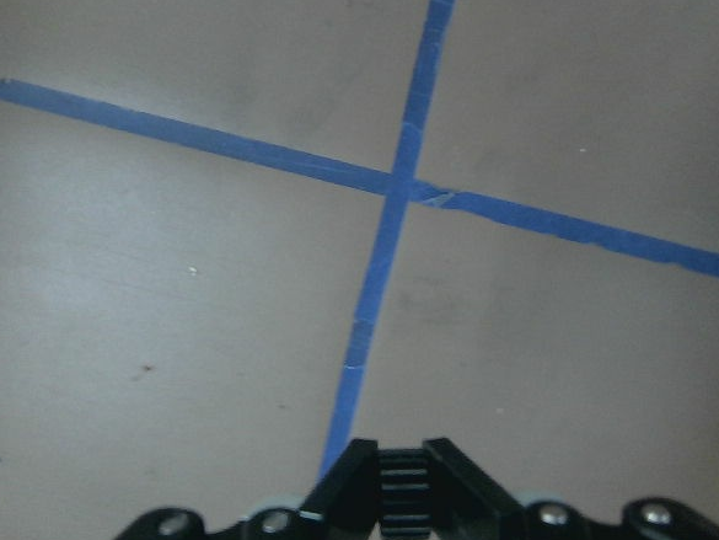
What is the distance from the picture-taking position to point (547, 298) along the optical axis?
0.254 meters

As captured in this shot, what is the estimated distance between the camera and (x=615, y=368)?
25.9 cm

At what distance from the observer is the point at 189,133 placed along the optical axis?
0.248m

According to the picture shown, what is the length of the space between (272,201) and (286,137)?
28 millimetres

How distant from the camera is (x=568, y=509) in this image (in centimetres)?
11.1

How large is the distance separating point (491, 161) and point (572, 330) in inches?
3.29

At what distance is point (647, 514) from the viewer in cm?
10.3

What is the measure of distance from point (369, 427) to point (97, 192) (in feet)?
0.538

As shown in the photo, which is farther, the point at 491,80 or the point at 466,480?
the point at 491,80

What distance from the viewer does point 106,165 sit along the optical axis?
25.2 cm

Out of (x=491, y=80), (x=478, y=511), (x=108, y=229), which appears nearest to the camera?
(x=478, y=511)

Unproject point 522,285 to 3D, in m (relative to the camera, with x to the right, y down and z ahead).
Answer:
(0.072, 0.007, 0.253)

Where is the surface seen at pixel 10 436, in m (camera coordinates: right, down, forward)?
(-0.172, 0.082, 0.281)

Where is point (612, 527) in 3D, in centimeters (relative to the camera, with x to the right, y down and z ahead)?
(4.7, 4.8, 10.7)

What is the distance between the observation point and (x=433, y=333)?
0.852ft

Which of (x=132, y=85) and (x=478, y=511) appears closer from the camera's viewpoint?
(x=478, y=511)

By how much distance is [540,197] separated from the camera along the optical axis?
0.246 m

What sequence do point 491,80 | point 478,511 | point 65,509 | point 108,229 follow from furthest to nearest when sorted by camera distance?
point 65,509
point 108,229
point 491,80
point 478,511

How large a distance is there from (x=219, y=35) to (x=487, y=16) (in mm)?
112

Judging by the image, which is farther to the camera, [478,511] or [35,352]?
[35,352]

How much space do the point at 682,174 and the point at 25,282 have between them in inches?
11.67

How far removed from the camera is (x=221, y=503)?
0.924 feet
